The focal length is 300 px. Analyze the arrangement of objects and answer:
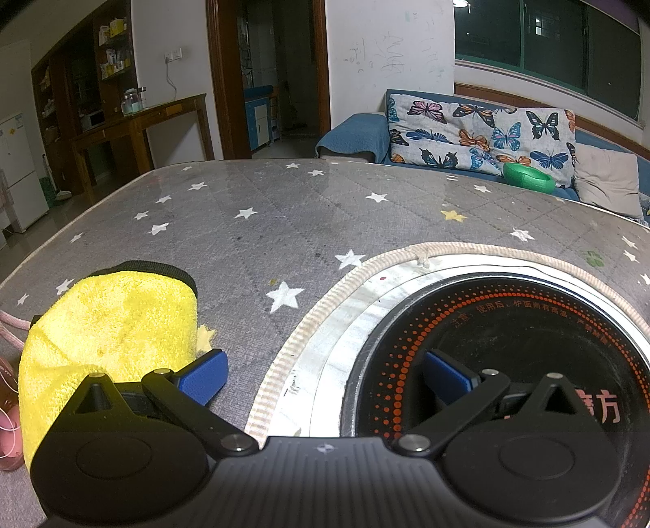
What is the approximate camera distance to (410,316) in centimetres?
19.4

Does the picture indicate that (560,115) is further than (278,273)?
Yes

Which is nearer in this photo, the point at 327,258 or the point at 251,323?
the point at 251,323

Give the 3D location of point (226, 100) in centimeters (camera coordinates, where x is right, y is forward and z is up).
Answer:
(-75.7, 175.5, 128.5)

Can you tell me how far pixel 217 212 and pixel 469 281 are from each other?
0.29 meters

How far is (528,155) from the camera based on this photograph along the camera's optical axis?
50.13 inches

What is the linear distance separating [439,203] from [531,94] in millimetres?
2191

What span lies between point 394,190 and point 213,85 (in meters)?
2.05

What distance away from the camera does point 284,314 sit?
0.21 meters

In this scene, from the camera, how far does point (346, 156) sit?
995 mm

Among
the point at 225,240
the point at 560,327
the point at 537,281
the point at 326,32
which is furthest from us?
the point at 326,32

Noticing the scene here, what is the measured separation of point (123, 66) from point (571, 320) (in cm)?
322.6

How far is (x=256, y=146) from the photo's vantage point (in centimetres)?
278.1

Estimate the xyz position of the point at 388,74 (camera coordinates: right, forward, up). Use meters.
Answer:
(0.341, 1.452, 1.230)

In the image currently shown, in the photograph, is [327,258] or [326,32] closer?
[327,258]

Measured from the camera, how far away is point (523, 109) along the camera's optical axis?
1.19m

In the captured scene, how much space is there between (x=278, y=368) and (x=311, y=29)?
4.42 metres

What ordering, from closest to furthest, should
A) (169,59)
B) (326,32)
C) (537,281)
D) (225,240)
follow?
(537,281), (225,240), (326,32), (169,59)

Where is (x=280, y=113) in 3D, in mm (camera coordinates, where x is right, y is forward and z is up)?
(-678, 3431, 2195)

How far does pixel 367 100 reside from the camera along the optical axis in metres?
1.60

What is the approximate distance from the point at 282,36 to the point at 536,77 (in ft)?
10.69

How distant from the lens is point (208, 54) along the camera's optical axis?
1514 mm

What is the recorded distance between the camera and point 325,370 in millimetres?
167
